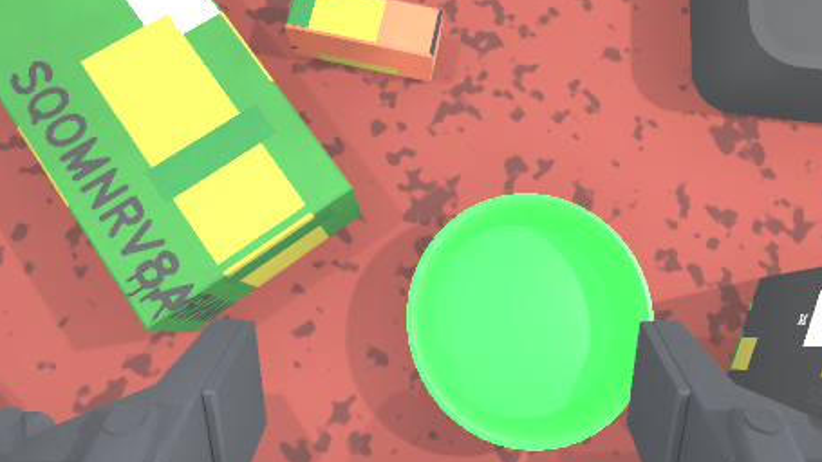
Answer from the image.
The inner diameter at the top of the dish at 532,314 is 0.071 m.
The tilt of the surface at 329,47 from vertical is 0 degrees.
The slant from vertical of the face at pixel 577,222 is 12 degrees.
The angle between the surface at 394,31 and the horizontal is 0 degrees.
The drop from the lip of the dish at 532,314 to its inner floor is 0.019 m.
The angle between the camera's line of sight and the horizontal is 80 degrees.
